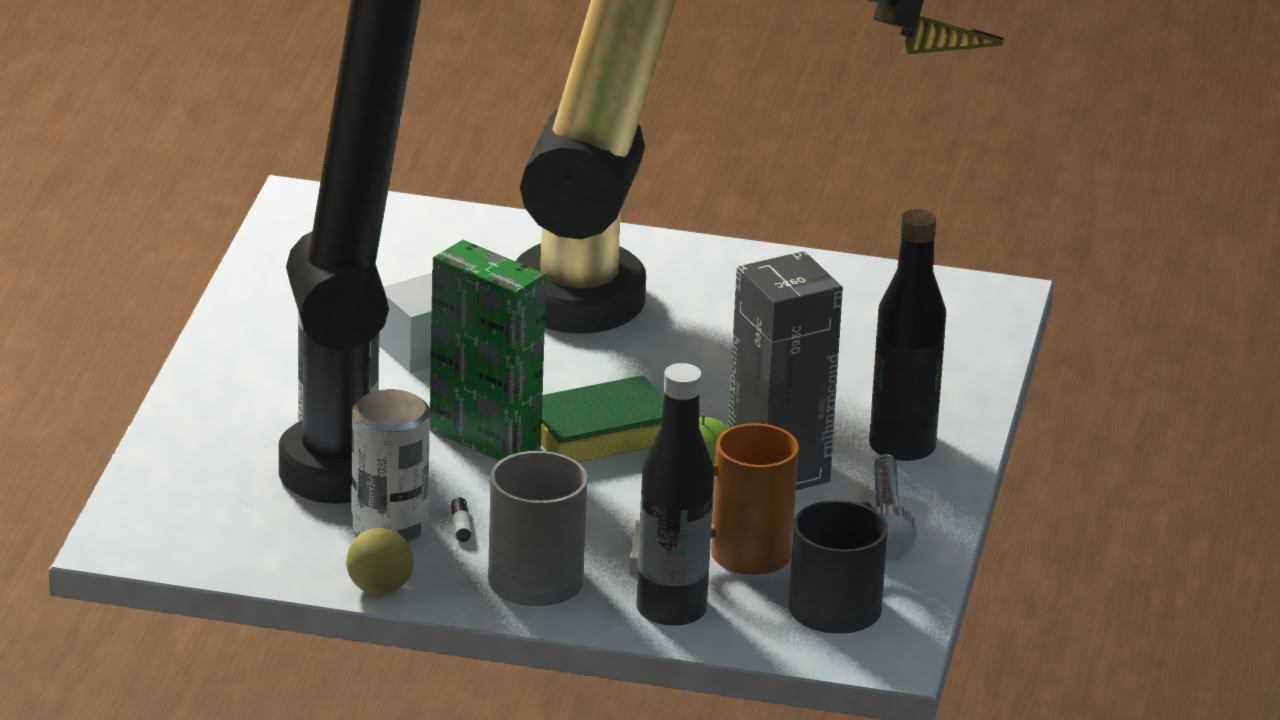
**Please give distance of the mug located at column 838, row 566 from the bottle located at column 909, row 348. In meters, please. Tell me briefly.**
Approximately 0.29 m.

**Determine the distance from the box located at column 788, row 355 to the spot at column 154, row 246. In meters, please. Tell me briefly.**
My estimate is 1.85 m.

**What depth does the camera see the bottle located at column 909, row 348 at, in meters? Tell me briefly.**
4.65 m or so.

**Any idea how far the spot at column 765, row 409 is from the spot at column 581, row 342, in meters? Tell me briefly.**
That's roughly 0.31 m.

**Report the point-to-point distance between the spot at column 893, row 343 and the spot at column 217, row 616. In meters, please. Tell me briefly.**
Roughly 0.64 m in a straight line.

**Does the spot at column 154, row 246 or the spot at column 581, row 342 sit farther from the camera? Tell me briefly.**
The spot at column 154, row 246 is more distant.

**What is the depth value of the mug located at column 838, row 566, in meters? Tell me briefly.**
The mug located at column 838, row 566 sits about 4.43 m away.

